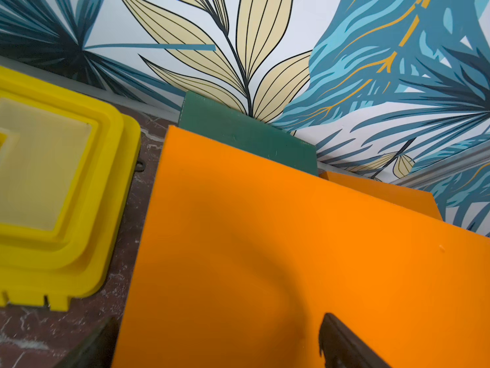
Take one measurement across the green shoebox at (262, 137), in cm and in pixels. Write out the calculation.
Real span ≈ 24.6 cm
Edges: (181, 108), (316, 156)
Span in pixels = √((316 - 181)² + (156 - 108)²) = 143 px
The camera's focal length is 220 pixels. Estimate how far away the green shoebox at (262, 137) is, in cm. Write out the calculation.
Distance = focal length · real span / span in pixels = 220 · 24.6 / 143 = 37.8 cm
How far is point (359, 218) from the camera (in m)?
0.139
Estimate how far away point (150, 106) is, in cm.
46.5
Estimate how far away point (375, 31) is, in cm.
33.6
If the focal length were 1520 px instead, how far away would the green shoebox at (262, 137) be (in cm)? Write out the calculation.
Distance = focal length · real span / span in pixels = 1520 · 24.6 / 143 = 261.5 cm
